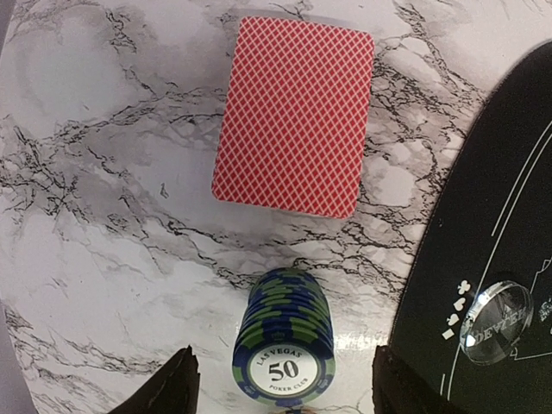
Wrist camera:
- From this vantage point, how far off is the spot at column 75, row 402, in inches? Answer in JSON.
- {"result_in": 6.8}
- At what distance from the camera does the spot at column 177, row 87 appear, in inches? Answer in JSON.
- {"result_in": 5.4}
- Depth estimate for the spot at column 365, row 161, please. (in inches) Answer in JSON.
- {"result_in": 5.6}
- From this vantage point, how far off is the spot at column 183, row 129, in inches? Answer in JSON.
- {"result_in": 5.6}
